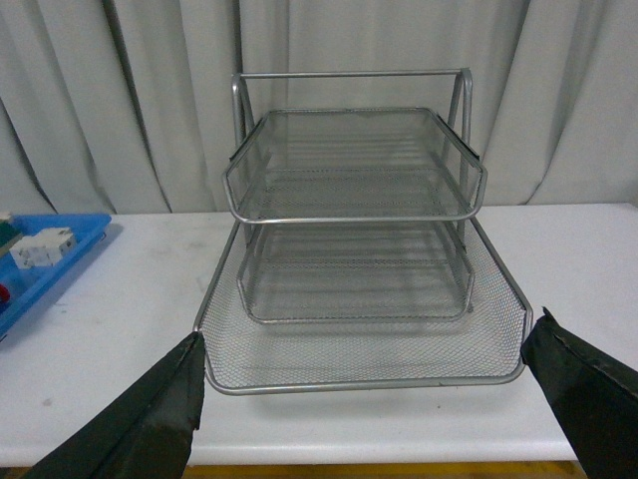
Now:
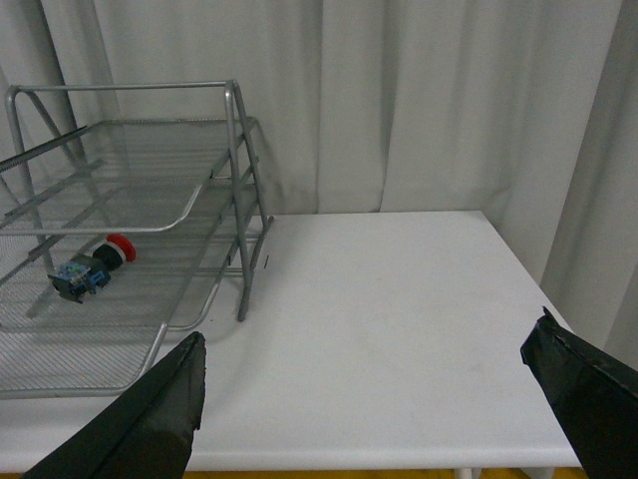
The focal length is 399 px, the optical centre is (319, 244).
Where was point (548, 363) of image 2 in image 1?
on the gripper
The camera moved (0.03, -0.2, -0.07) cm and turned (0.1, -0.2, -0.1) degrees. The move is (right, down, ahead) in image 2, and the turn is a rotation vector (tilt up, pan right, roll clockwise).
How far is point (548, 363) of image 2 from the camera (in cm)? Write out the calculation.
Same point in image 1: it moves with the camera, so can't triangulate
Depth ≈ 9.2 cm
